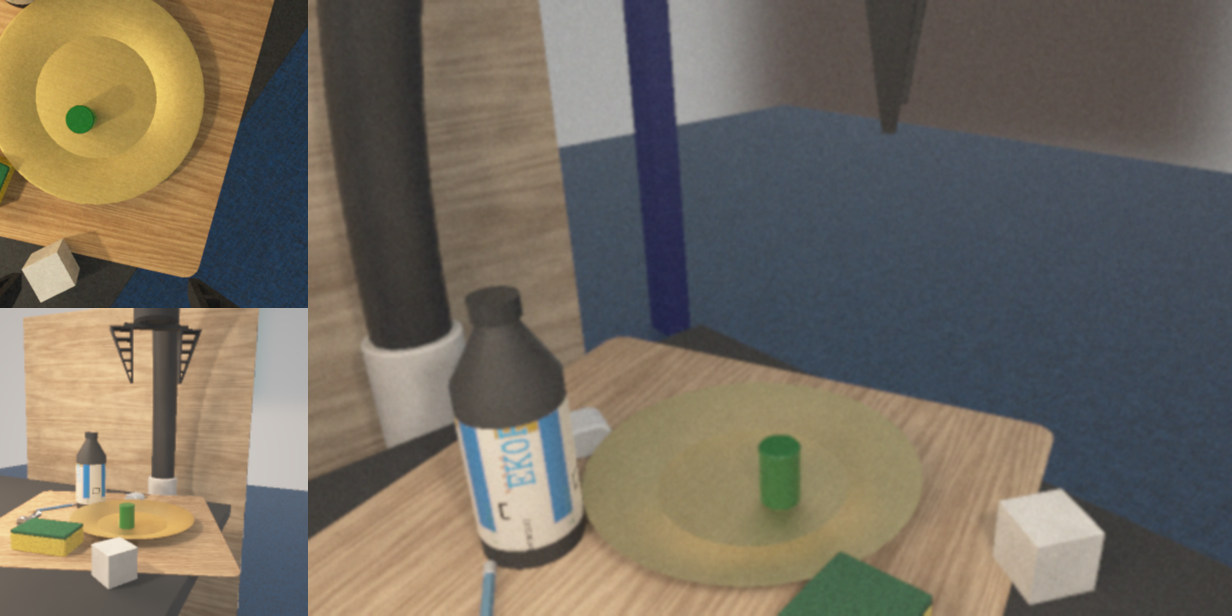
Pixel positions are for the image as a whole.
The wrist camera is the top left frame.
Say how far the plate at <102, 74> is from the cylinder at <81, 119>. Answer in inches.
Straight line: 2.6 inches.

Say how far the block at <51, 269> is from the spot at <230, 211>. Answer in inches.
Straight line: 38.5 inches.

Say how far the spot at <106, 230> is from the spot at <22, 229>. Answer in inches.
Straight line: 3.8 inches.

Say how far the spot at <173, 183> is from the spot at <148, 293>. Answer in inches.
Straight line: 38.7 inches.

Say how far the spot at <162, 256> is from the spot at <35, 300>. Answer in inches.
Straight line: 6.3 inches.

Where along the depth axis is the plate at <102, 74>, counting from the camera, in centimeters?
38.2 centimeters or so.

